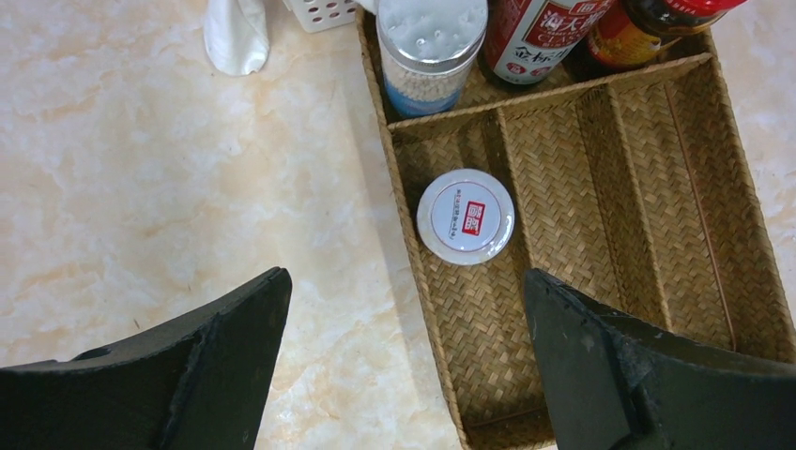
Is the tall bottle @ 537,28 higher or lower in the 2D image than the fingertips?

In the 2D image, the tall bottle @ 537,28 appears higher than the fingertips.

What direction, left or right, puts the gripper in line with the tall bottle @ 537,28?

Right for the tall bottle @ 537,28.

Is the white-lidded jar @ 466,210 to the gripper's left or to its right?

Confirmed: right.

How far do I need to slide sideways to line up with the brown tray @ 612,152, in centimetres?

Should be 16.1 centimetres to the right.

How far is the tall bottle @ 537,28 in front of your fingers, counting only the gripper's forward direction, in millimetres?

Approximately 167 millimetres.

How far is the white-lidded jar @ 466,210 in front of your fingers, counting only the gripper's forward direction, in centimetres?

The white-lidded jar @ 466,210 is 9.1 centimetres ahead.

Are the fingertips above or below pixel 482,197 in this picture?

The fingertips appear below pixel 482,197 in the picture.

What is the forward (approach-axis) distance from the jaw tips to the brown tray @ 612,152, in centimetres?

Approximately 16.4 centimetres.

